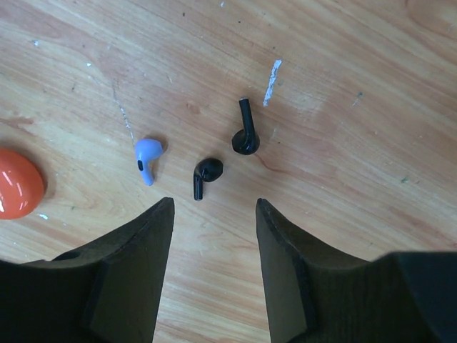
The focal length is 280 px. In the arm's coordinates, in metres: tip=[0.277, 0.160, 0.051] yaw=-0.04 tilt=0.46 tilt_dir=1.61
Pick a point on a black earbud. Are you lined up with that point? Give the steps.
Black earbud: at (246, 141)
Where the gripper would land: (217, 181)
Offset right in the image ~ 0.017 m
Offset up in the image ~ 0.028 m
Image right, in the arm's axes = (cos(yaw), sin(yaw)) = (cos(-0.04), sin(-0.04)) = (0.999, -0.040)
Image up, in the arm's axes = (-sin(yaw), cos(yaw)) = (0.040, 0.999)
Move = offset right * image right + offset up * image up = 0.017 * (0.999, -0.040) + 0.028 * (0.040, 0.999) = (0.018, 0.027) m
Goal = tip + move = (0.277, 0.160) + (0.018, 0.027) = (0.295, 0.187) m
Length of the move = sqrt(0.018**2 + 0.027**2) = 0.032 m
Lined up (within 0.02 m)? 0.032 >= 0.02, so no
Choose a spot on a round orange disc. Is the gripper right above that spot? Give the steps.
Round orange disc: at (21, 180)
Where the gripper would land: (217, 181)
Offset right in the image ~ -0.122 m
Offset up in the image ~ 0.002 m
Image right, in the arm's axes = (cos(yaw), sin(yaw)) = (cos(-0.04), sin(-0.04)) = (0.999, -0.040)
Image up, in the arm's axes = (-sin(yaw), cos(yaw)) = (0.040, 0.999)
Move = offset right * image right + offset up * image up = -0.122 * (0.999, -0.040) + 0.002 * (0.040, 0.999) = (-0.122, 0.007) m
Goal = tip + move = (0.277, 0.160) + (-0.122, 0.007) = (0.155, 0.167) m
Length of the move = sqrt((-0.122)**2 + 0.007**2) = 0.122 m
Lined up (within 0.02 m)? 0.122 >= 0.02, so no
